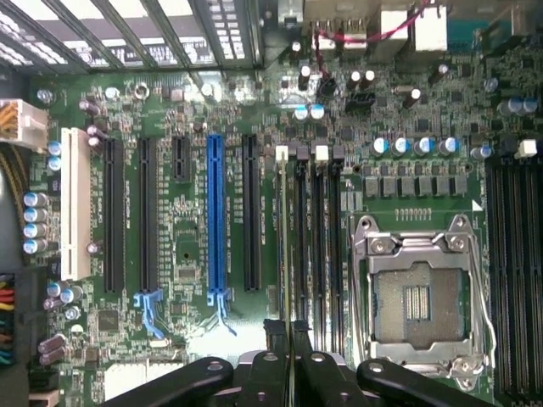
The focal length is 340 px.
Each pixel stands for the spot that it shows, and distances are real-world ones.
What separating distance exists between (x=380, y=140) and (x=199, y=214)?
114 millimetres

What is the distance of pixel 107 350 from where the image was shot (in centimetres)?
19.7

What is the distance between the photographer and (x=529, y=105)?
0.190 meters

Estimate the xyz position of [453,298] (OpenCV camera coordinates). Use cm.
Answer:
(10.6, 5.3, 19.3)

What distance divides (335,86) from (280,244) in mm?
96

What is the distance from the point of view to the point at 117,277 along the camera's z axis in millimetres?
196

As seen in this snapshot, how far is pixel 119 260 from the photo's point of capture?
0.644 feet

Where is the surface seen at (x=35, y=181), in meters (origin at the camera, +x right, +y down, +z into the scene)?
(-0.143, -0.015, 0.200)

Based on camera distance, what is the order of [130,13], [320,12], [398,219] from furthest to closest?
[398,219] → [320,12] → [130,13]

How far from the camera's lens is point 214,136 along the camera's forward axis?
0.192 m

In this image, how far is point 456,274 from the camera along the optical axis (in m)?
0.193

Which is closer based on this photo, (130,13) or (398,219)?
(130,13)

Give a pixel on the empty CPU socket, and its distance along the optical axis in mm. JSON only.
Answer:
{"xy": [419, 297], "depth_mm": 193}

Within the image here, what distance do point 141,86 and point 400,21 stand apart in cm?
15.2

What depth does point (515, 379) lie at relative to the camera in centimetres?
19.1

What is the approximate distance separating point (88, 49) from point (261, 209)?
0.129 meters

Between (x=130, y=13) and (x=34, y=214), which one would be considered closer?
(x=130, y=13)

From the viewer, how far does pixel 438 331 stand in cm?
19.2

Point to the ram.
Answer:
[286,254]
